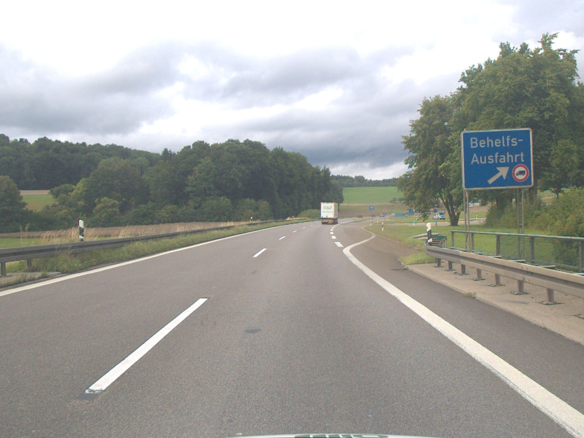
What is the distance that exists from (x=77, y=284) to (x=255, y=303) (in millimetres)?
4902

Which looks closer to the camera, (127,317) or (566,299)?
(127,317)

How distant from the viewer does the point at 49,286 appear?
1278 cm

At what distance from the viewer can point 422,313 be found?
31.1 feet

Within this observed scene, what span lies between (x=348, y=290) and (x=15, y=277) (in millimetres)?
7711

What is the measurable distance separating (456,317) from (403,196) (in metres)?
67.3

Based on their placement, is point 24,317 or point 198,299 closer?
point 24,317

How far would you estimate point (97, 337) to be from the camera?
7443 millimetres

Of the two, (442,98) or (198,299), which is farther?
(442,98)

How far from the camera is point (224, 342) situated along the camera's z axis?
7.24 metres

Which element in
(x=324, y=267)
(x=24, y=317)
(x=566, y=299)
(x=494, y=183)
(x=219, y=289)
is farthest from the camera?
(x=494, y=183)

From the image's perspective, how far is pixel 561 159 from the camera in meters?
41.2

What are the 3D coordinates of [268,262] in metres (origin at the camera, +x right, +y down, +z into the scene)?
(-0.81, 1.40, 19.99)

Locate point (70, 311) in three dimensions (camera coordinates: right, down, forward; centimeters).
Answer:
(-348, 139, 941)

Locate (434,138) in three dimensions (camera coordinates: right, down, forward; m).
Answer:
(17.41, -9.38, 71.29)

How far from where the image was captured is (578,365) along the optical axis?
6158 millimetres

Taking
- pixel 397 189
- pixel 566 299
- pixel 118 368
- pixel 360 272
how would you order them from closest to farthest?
pixel 118 368 → pixel 566 299 → pixel 360 272 → pixel 397 189

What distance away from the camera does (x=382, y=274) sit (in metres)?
16.2

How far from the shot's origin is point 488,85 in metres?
45.4

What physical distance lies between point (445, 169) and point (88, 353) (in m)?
58.0

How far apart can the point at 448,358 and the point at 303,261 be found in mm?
14089

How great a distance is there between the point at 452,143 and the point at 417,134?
963 cm

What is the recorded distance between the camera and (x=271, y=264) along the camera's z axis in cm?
1932
